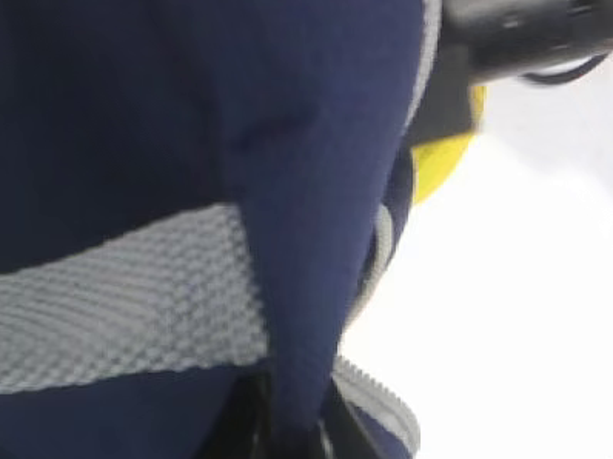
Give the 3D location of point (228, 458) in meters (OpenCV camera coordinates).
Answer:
(-0.009, 0.027, 0.090)

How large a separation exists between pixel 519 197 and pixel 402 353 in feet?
0.369

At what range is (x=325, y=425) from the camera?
0.323 feet

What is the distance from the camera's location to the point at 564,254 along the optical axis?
0.416 m

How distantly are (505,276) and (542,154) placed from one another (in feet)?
0.244

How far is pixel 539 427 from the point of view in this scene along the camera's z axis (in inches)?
15.34

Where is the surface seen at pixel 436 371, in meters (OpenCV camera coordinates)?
(0.062, 0.068, 0.365)

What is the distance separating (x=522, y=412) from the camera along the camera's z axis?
0.386 metres

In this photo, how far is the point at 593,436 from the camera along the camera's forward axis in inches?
15.96

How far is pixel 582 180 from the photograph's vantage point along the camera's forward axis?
1.417 ft

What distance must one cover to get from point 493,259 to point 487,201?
0.030 metres

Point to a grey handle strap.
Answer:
[25,321]

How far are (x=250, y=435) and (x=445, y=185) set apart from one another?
0.992 ft

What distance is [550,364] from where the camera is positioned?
39.9cm

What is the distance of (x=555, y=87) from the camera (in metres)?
0.431
